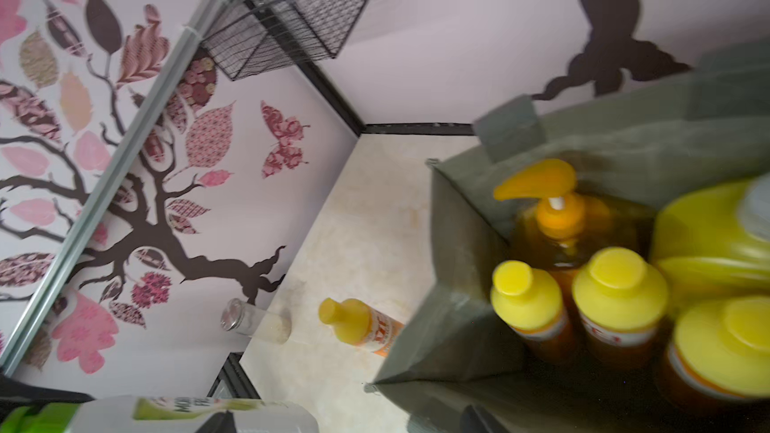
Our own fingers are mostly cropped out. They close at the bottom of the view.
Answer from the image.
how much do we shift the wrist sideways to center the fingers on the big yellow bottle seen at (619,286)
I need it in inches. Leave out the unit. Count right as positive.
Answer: 7
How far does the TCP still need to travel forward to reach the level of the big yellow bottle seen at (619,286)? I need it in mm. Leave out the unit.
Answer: 107
